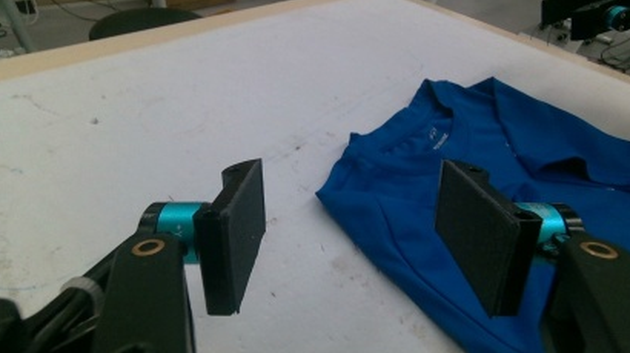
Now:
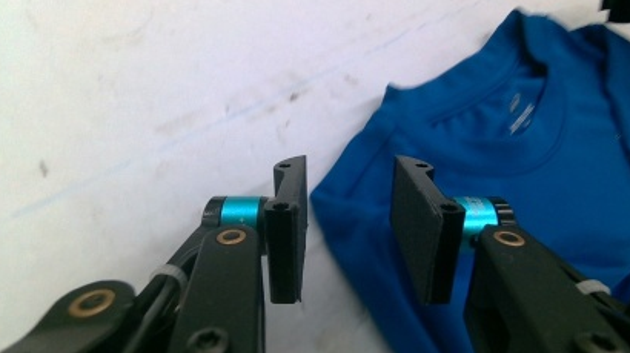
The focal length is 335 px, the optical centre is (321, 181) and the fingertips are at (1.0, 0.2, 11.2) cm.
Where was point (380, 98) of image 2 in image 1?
[348, 142]
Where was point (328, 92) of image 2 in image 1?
[317, 143]
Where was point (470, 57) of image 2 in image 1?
[400, 111]
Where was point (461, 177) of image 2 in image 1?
[404, 177]
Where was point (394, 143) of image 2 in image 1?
[359, 162]
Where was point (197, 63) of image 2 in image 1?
[239, 137]
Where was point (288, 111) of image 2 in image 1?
[296, 155]
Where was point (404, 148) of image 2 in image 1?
[366, 164]
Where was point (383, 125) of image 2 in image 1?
[351, 153]
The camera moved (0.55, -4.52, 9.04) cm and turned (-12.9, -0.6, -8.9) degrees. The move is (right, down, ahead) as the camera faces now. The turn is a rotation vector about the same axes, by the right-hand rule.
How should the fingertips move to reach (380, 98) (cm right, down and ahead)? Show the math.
Same point in image 1: (348, 142)
Lens distortion: small
Corrected for the turn = (348, 142) rotated by (12.9, 0.6, 8.9) degrees = (365, 68)
Shift in y = 68 - 98 = -30 px
Pixels from centre = 68 - 181 = -113 px
Depth = (focal length × move down - pixels from centre × move ahead) / shift = (335 × (-4.52) - (-113) × 9.04) / (-30) = (-1514.2 - (-1021.52)) / (-30) = -492.68 / (-30) = 16.4 cm
Right of the camera = (x - centre x) × depth / focal length = (380 - 321) × 16.4 / 335 = 2.9 cm
Down from the camera = (y - centre y) × depth / focal length = (98 - 181) × 16.4 / 335 = -4.1 cm
From the fingertips = (right, down, depth) - fingertips = (2.9, -4.1, 16.4) - (1.0, 0.2, 11.2) = (1.9, -4.3, 5.2) cm
Between the fingers? no
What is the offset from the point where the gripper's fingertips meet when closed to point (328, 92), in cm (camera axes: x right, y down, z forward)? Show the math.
Same point in image 1: (317, 143)
Lens distortion: small
Corrected for the turn = (317, 143) rotated by (12.9, 0.6, 8.9) degrees = (333, 64)
Shift in y = 64 - 92 = -28 px
Pixels from centre = 64 - 181 = -117 px
Depth = (focal length × move down - pixels from centre × move ahead) / shift = (335 × (-4.52) - (-117) × 9.04) / (-28) = (-1514.2 - (-1057.68)) / (-28) = -456.52 / (-28) = 16.3 cm
Right of the camera = (x - centre x) × depth / focal length = (328 - 321) × 16.3 / 335 = 0.3 cm
Down from the camera = (y - centre y) × depth / focal length = (92 - 181) × 16.3 / 335 = -4.3 cm
From the fingertips = (right, down, depth) - fingertips = (0.3, -4.3, 16.3) - (1.0, 0.2, 11.2) = (-0.7, -4.5, 5.1) cm
Between the fingers? no
